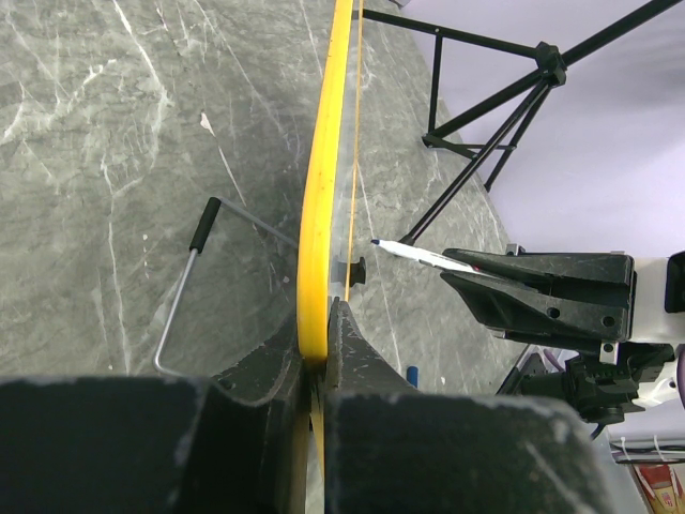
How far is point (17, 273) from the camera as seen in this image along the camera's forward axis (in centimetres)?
24.2

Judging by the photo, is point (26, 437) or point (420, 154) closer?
point (26, 437)

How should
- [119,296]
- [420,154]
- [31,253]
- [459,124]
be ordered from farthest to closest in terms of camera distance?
[420,154] → [459,124] → [119,296] → [31,253]

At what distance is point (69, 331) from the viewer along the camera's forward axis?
25.0 cm

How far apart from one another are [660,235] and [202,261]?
2.556ft

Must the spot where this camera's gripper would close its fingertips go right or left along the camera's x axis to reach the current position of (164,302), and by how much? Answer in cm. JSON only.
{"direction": "left", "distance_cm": 12.0}

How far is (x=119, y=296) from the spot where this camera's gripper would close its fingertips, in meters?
0.19

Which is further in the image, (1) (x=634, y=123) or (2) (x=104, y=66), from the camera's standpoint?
(1) (x=634, y=123)

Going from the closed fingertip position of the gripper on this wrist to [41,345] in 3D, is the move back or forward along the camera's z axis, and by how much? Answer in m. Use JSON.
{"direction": "forward", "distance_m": 0.089}

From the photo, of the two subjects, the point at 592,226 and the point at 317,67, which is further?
the point at 592,226

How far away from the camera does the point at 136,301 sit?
0.934 feet

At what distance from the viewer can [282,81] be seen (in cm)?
48.7

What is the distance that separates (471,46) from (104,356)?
0.85 m

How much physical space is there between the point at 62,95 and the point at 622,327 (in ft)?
1.37

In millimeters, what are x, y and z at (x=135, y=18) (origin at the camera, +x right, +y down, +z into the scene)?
(-183, -214, 368)

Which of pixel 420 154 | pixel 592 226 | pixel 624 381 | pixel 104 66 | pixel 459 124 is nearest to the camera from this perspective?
pixel 104 66

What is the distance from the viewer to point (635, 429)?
805mm

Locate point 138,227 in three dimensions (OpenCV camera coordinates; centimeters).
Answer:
(-14.8, -2.3, 30.4)

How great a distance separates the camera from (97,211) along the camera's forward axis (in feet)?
0.94

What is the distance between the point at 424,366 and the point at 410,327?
0.05 metres

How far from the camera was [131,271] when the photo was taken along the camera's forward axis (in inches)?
11.38

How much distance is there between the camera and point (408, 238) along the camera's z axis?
523 mm

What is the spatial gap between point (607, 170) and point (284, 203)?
0.64m

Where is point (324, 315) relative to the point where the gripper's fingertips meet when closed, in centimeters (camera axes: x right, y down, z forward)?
(0.2, -0.5, -5.4)

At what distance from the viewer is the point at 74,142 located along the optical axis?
0.957 ft

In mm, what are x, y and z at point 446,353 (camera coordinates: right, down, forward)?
(135, 120, 531)

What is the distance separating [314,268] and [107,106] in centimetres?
31.0
